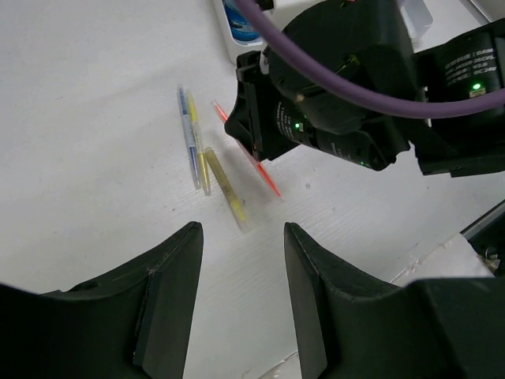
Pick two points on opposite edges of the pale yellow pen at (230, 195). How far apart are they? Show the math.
True size ≈ 11.6 cm
Edges: (207, 147), (246, 227)
Size in the image = sqrt((246 - 207)^2 + (227 - 147)^2) = 89 px
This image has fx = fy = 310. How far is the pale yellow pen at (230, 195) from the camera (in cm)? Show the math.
Distance from the camera = focal length * true size / size in the image = 310 * 11.6 / 89 = 40.4 cm
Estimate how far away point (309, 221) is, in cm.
39.5
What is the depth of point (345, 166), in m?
0.43
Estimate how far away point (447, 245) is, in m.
0.41
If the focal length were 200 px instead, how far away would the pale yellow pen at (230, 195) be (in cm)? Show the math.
Distance from the camera = focal length * true size / size in the image = 200 * 11.6 / 89 = 26.1 cm
